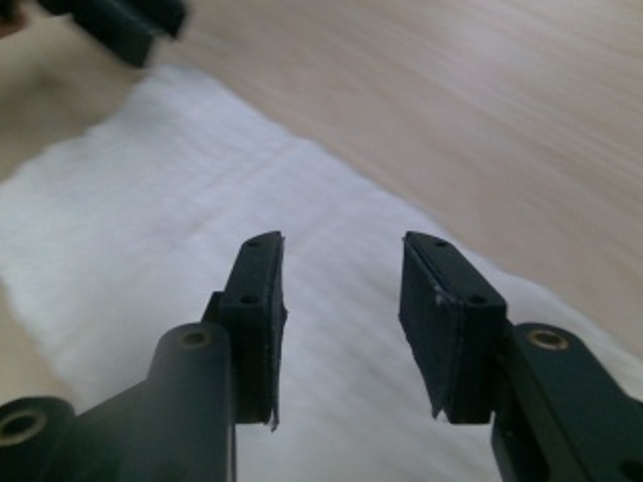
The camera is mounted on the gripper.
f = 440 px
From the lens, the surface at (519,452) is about 6.4 cm away.
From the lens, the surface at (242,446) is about 15.0 cm away.
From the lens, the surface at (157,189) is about 22.3 cm away.
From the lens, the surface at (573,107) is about 21.2 cm away.
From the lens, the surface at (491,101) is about 22.2 cm away.
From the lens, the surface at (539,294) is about 16.5 cm away.
